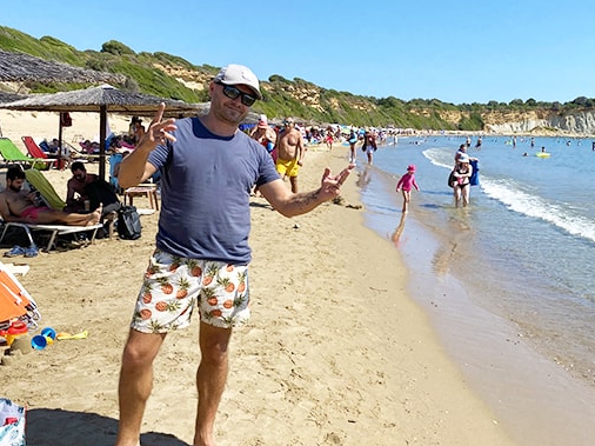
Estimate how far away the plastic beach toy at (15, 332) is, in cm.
413.3
